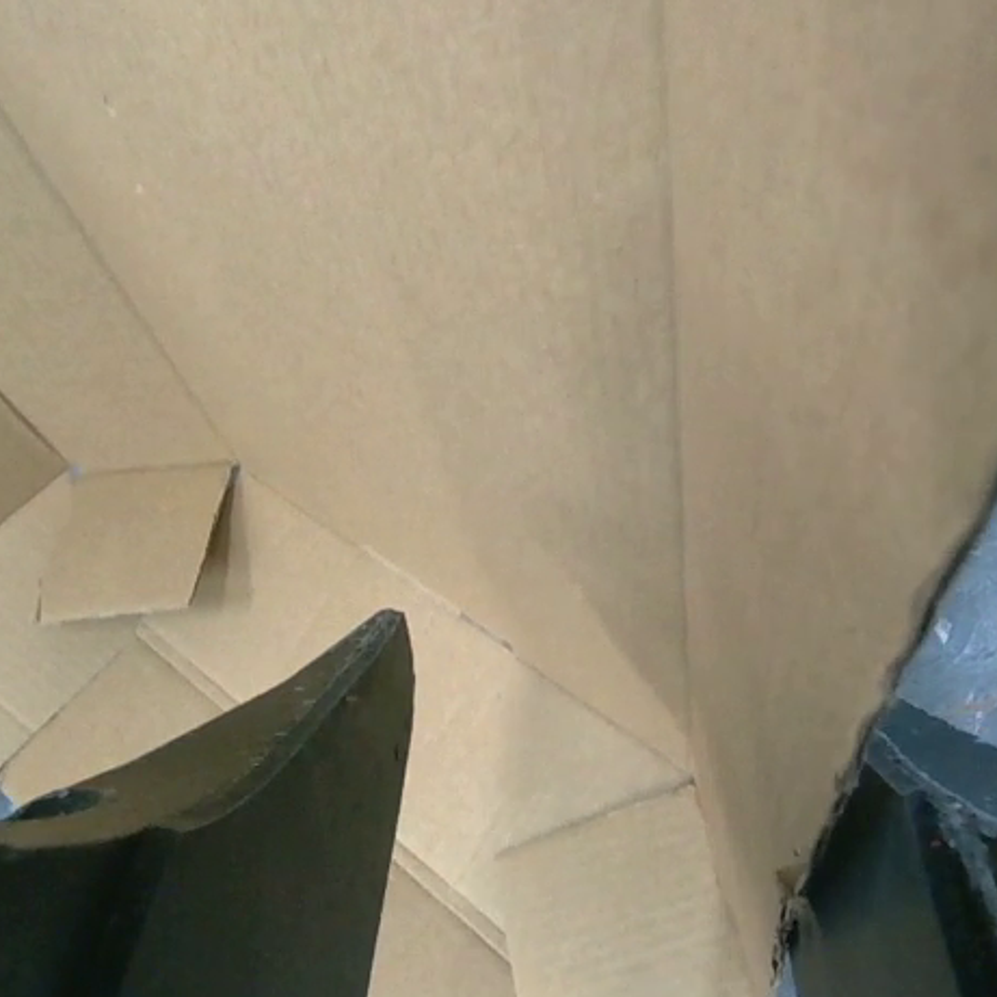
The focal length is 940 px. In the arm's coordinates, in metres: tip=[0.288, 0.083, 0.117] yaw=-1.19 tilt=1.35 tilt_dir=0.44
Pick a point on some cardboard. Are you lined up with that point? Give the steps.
Cardboard: at (124, 567)
Where the gripper would land if lowered straight down: (676, 744)
Error right in the picture ≈ -0.174 m
Error up in the picture ≈ 0.066 m
Picture right, in the arm's axes = (cos(yaw), sin(yaw)) = (cos(-1.19), sin(-1.19)) = (0.372, -0.928)
Picture up, in the arm's axes = (-sin(yaw), cos(yaw)) = (0.928, 0.372)
Move = error right × picture right + error up × picture up = -0.174 × (0.372, -0.928) + 0.066 × (0.928, 0.372) = (-0.003, 0.186) m
New position = tip + move = (0.288, 0.083) + (-0.003, 0.186) = (0.285, 0.269) m
Distance to move = √((-0.003)² + 0.186²) = 0.186 m
Lined up (within 0.02 m)? 0.186 ≥ 0.02, so no
